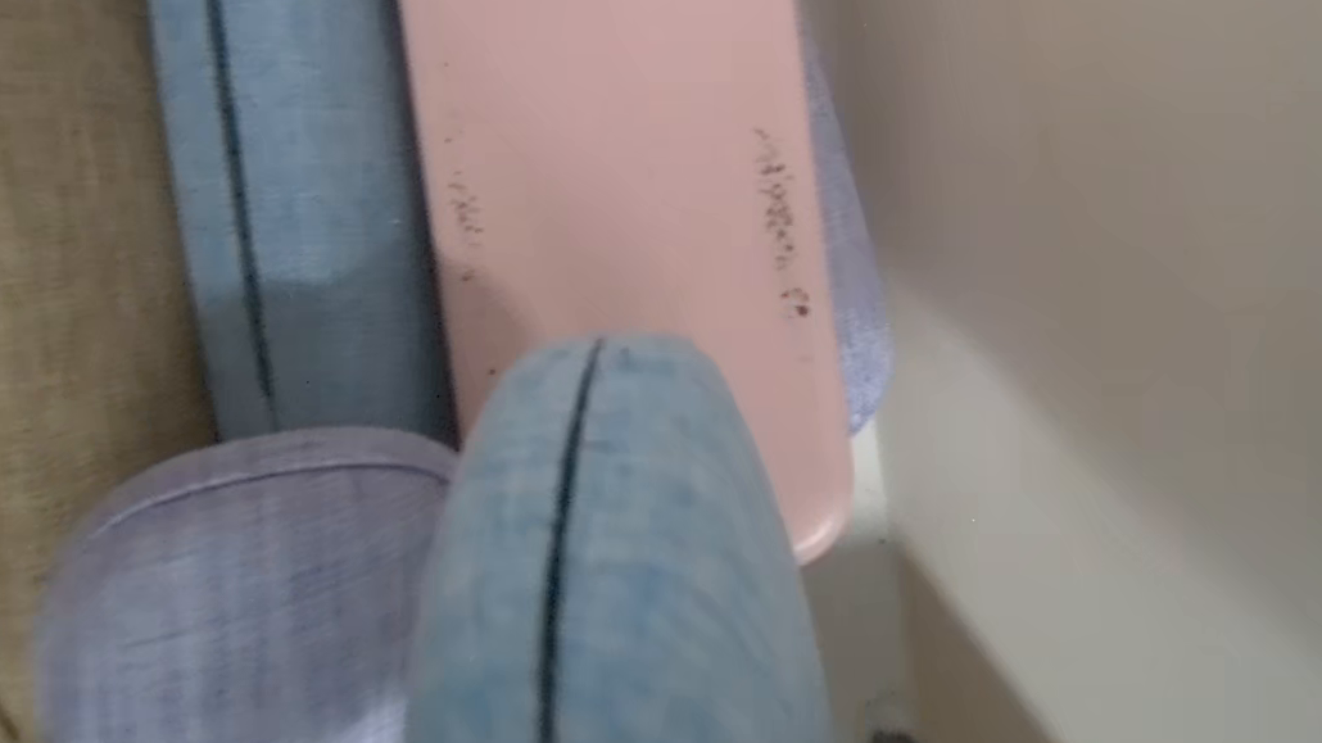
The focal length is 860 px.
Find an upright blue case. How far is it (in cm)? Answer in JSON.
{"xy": [620, 707], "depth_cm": 6.4}
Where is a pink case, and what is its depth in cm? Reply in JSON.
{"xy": [606, 40], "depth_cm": 14.7}
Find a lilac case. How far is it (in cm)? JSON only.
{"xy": [217, 679], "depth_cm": 10.8}
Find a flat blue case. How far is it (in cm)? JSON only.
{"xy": [275, 40], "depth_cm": 13.5}
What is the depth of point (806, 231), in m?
0.15
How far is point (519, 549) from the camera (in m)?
0.07
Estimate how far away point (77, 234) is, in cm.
12.9
